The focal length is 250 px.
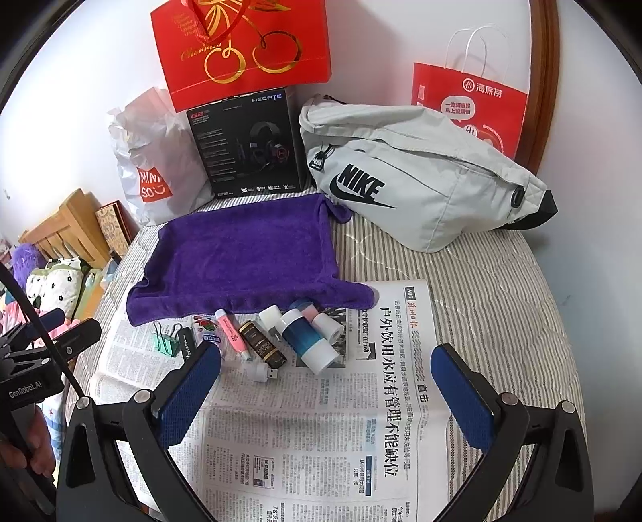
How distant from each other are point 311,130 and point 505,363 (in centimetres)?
46.3

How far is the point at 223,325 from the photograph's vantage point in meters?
0.310

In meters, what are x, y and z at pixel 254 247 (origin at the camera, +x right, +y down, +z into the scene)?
(-0.124, -0.045, 0.412)

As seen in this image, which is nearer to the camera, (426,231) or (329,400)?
(329,400)

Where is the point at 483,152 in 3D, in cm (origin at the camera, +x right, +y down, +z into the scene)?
(20.3, -15.6, 24.3)

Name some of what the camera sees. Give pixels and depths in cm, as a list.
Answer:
- newspaper [321, 442]: 21.5 cm
- white-capped blue bottle [307, 341]: 26.1 cm
- small white USB plug [263, 372]: 26.1 cm

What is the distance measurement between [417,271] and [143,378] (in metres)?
0.450

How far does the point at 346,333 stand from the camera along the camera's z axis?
0.305m

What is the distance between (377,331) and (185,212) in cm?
49.5

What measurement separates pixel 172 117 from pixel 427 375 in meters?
0.648

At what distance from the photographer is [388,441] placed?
0.212m

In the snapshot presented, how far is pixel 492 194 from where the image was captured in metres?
0.261

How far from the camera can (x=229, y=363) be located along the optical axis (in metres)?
0.289

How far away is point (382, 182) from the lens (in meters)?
0.346

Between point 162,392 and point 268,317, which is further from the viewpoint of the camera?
point 268,317

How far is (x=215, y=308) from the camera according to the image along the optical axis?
32.7cm

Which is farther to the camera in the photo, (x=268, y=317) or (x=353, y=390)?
(x=268, y=317)

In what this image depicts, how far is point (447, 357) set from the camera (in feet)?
0.300
